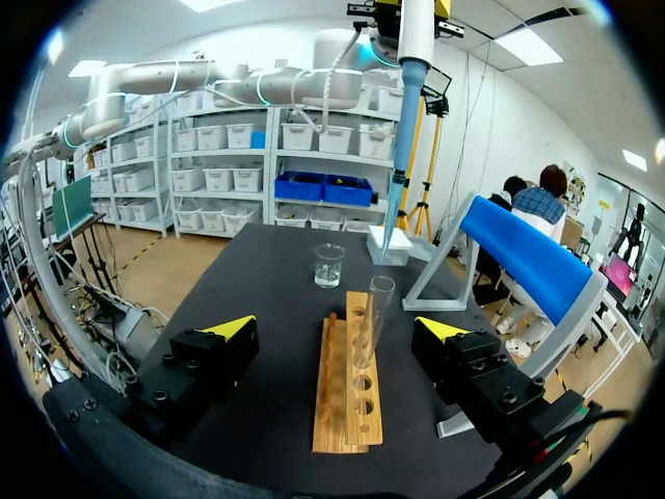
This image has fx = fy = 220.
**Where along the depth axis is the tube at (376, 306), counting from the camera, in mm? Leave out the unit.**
183

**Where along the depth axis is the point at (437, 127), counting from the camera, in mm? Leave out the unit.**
1686

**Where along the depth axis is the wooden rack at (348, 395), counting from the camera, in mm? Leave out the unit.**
190

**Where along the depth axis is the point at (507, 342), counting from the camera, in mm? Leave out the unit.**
1144

